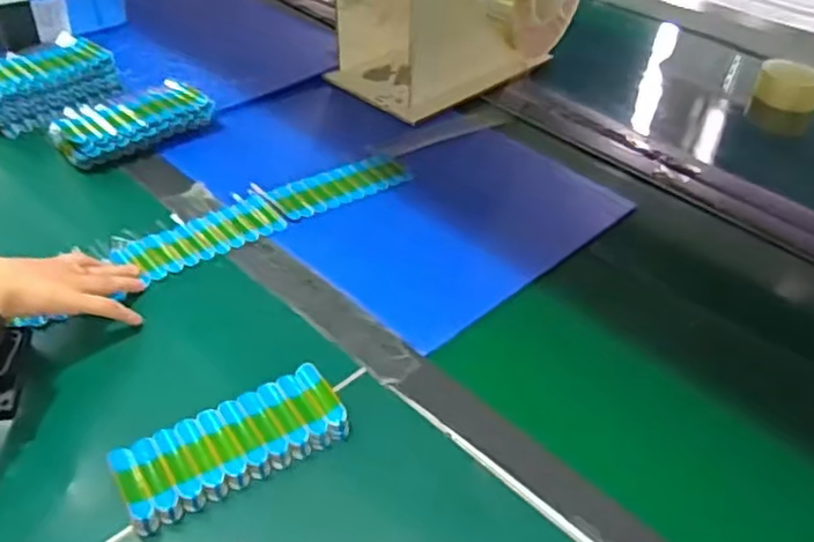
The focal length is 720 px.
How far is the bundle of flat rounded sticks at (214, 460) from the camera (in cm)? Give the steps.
Opposite edges: (122, 497), (341, 399)
Actual span ≈ 17.0 cm
Span in the image = √((341 − 122)² + (497 − 399)²) = 240 px
Distance = focal length × actual span ÷ span in the image = 720 × 17.0 ÷ 240 = 51.0 cm
